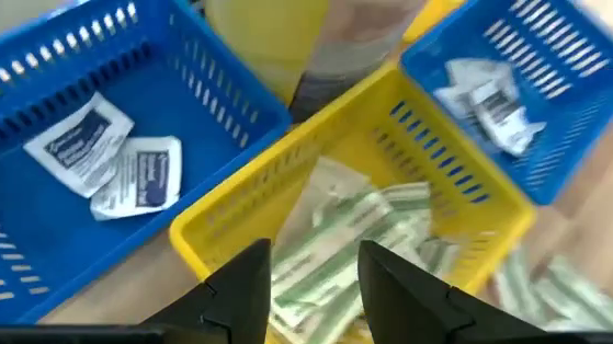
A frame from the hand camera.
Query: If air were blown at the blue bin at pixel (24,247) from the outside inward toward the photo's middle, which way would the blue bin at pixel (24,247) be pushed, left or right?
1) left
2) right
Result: 2
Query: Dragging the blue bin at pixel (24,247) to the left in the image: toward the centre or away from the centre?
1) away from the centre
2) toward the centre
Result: 1
